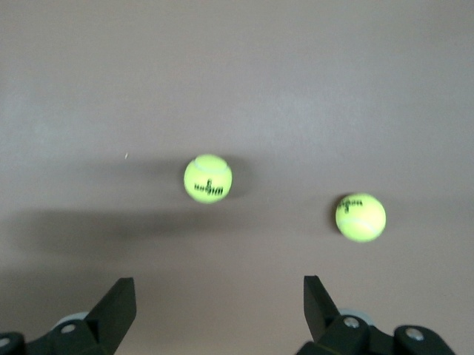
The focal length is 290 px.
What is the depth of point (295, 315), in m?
0.472
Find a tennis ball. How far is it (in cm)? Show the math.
Location: (208, 174)
Edge pixels: (207, 154), (207, 203)
Span in the image = 203 - 154 = 49 px
Actual span: about 6.8 cm
Depth = focal length * actual span / span in the image = 290 * 6.8 / 49 = 40.2 cm
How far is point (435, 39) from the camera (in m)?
0.412
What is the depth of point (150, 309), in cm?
47.7
